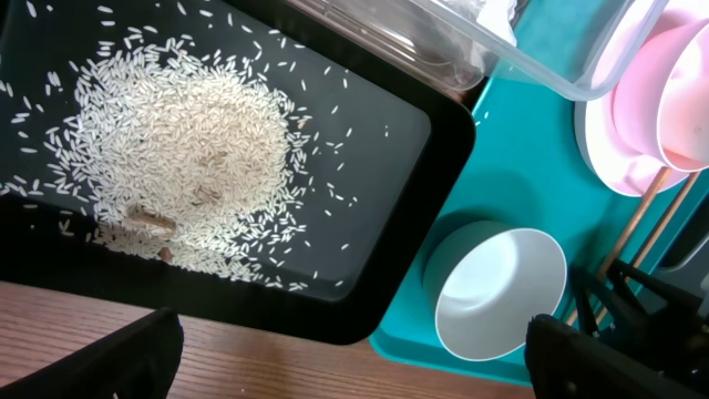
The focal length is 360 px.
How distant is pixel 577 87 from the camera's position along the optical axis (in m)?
0.171

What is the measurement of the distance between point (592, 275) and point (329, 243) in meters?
0.263

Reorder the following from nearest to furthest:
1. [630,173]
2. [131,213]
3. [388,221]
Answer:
[131,213] < [388,221] < [630,173]

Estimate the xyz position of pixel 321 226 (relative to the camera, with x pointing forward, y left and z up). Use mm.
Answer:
(269, 25, -19)

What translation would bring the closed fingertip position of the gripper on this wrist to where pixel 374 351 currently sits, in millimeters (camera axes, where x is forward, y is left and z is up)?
(234, -19, -105)

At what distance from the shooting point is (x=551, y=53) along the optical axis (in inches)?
9.21

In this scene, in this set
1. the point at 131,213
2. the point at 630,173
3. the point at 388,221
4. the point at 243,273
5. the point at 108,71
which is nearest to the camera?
the point at 108,71

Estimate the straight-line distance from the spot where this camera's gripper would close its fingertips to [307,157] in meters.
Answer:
0.168

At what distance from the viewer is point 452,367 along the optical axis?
0.342 m

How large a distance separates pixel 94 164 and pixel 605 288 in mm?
413

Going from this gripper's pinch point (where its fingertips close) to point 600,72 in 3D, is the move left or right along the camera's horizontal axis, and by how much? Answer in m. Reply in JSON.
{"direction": "right", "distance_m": 0.123}

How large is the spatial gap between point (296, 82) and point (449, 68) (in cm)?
10.6

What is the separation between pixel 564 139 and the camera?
308 millimetres

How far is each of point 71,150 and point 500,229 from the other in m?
0.286

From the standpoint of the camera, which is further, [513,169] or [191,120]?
[513,169]

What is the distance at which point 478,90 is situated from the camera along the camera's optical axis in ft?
0.872

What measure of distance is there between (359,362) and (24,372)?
0.245m

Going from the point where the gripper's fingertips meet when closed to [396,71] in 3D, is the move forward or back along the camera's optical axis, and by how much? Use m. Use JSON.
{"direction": "forward", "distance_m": 0.125}

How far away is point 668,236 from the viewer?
0.382 metres

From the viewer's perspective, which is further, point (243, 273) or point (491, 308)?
point (491, 308)

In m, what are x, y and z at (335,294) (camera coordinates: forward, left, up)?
(0.293, 0.017, -0.076)

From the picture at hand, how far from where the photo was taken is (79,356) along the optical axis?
0.066 metres

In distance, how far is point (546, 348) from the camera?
86mm

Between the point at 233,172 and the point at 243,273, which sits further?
the point at 243,273

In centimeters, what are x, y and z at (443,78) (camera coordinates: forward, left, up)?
(25.3, -6.2, 8.6)

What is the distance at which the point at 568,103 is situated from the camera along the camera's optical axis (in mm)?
297
